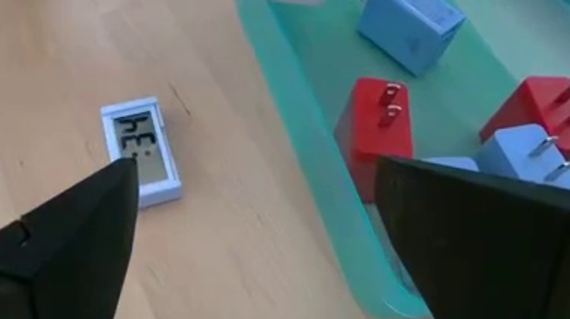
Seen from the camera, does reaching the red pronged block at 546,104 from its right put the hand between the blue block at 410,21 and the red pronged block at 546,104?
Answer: no
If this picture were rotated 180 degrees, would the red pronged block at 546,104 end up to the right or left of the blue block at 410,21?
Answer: left
